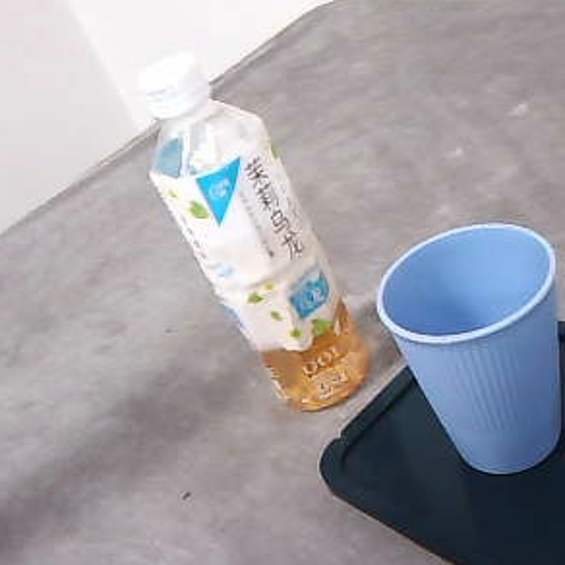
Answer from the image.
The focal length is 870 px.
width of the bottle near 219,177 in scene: 0.057 m
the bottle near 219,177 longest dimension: 0.203 m
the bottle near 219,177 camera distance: 0.406 m
